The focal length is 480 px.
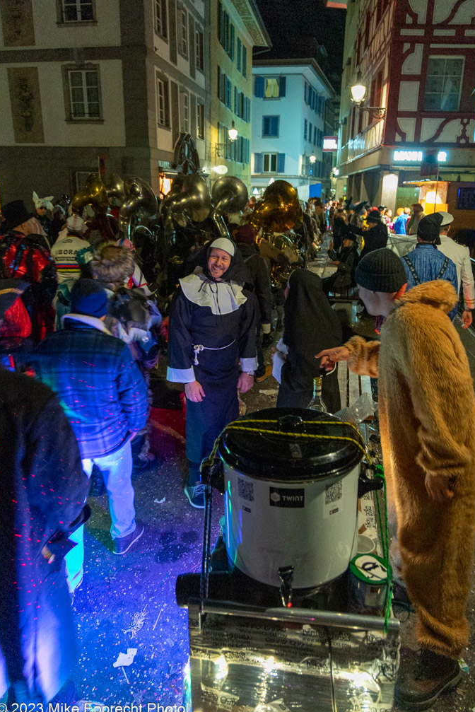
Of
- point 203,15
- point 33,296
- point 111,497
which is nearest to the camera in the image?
point 111,497

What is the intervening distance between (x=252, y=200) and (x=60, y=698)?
51.5 feet

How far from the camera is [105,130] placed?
1753cm

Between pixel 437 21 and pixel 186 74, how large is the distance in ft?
33.9

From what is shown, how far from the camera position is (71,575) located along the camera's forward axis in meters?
2.77

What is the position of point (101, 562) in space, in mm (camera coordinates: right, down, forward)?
(-889, 1348, 3115)

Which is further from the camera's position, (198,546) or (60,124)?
(60,124)

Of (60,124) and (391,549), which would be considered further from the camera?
(60,124)

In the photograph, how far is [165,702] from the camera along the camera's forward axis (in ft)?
7.38

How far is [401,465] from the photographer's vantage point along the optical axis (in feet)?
7.17

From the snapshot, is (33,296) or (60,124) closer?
(33,296)

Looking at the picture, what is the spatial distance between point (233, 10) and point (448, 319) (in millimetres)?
32849

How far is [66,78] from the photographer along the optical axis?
17.4m

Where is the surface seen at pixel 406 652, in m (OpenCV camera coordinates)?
(0.90, 1.57, 2.53)

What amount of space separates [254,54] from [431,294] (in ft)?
149

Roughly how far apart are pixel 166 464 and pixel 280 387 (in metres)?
1.41

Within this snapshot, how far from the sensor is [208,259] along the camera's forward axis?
349cm

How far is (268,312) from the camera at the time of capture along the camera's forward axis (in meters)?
6.05

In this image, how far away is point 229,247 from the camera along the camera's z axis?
11.4 ft

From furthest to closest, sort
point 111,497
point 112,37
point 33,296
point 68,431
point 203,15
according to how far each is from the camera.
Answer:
point 203,15
point 112,37
point 33,296
point 111,497
point 68,431

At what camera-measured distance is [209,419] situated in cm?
370

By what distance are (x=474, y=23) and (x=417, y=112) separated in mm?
3560

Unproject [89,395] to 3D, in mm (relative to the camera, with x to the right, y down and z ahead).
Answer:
(-825, 221, 2659)
